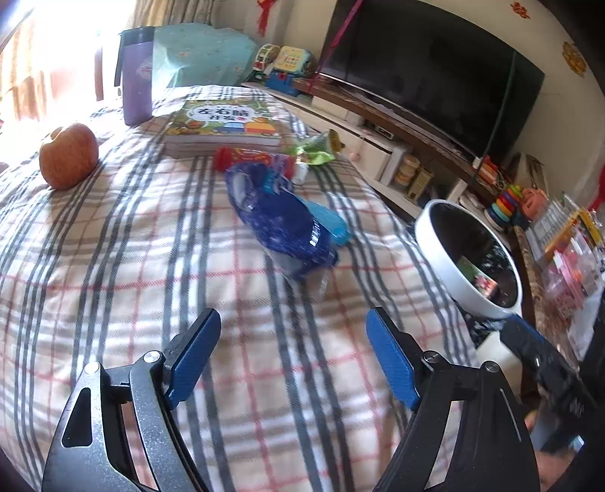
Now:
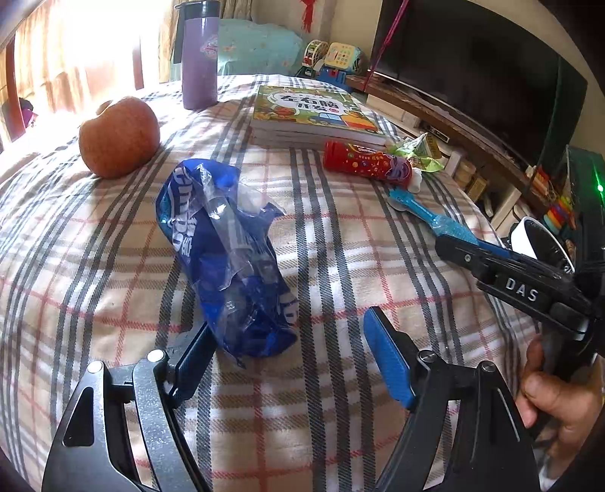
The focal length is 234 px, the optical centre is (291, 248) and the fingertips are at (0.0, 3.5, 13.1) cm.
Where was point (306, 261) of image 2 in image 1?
[178, 243]
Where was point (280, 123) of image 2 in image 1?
[186, 136]
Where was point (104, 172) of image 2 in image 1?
[57, 185]
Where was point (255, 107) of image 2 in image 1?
[173, 122]
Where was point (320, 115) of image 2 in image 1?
[225, 125]
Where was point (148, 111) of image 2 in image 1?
[89, 134]
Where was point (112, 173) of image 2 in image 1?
[63, 185]
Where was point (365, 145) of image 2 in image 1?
[254, 148]
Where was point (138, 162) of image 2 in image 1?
[81, 176]
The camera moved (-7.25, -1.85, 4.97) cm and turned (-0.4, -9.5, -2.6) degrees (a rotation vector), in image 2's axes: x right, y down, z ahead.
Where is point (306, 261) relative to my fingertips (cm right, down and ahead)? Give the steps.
Match in image 1: (178, 243)
Lens distortion: too large to triangulate
Depth by eye: about 14.3 cm
Right of the camera = (x - centre x) * depth / focal length = (306 - 291) * 14.3 / 234 = 0.9 cm
Down from the camera = (y - centre y) * depth / focal length = (261 - 248) * 14.3 / 234 = 0.8 cm
From the fingertips = (right, down, depth) - fingertips = (0.9, 0.8, 14.3) - (0.0, 3.5, 13.1) = (0.9, -2.7, 1.2) cm
Between the fingers? no
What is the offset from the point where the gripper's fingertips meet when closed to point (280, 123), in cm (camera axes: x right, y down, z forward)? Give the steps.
Match in image 1: (186, 136)
Lens distortion: too large to triangulate
Depth by eye: about 22.3 cm
Right of the camera: about -1.2 cm
Down from the camera: about -13.3 cm
From the fingertips = (right, down, depth) - fingertips = (-1.2, -13.3, 22.3) - (0.0, 3.5, 13.1) = (-1.2, -16.8, 9.2) cm
Between the fingers? no
